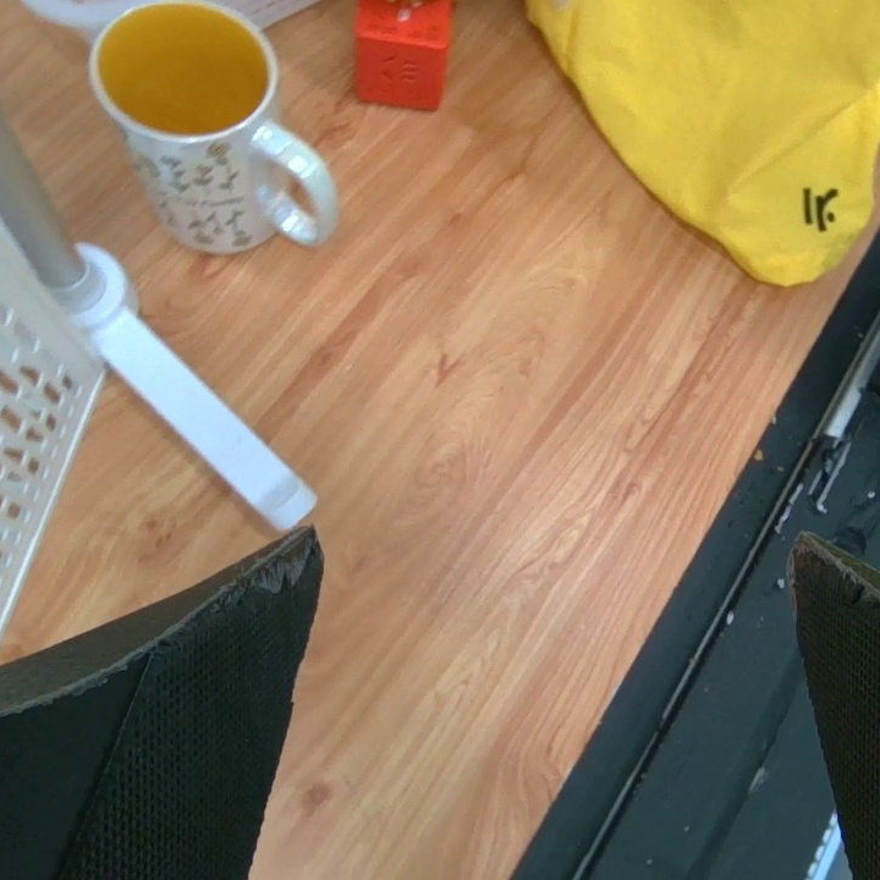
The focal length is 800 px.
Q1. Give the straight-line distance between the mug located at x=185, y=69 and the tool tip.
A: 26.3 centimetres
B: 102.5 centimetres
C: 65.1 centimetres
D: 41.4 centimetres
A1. D

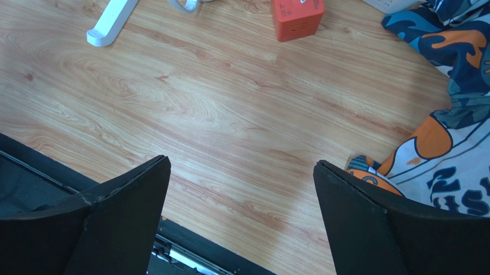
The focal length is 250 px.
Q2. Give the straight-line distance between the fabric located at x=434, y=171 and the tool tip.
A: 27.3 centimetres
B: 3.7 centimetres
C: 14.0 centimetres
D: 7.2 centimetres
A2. A

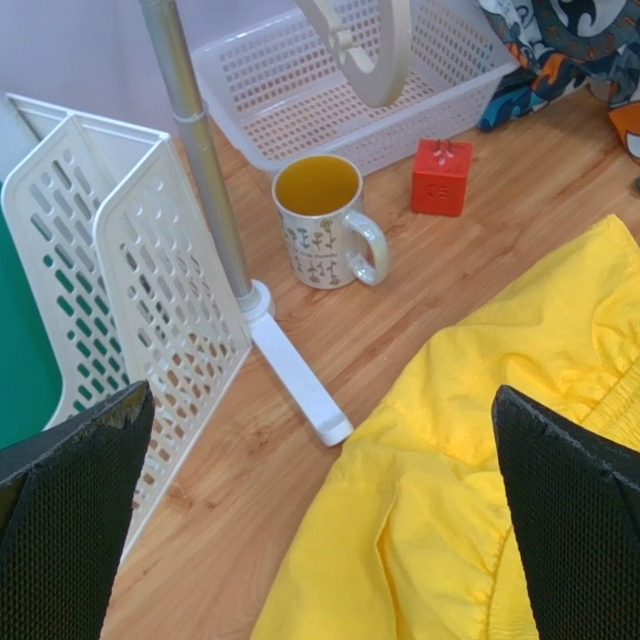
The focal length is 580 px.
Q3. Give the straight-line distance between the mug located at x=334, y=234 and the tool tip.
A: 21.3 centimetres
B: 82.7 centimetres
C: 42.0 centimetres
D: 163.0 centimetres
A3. C

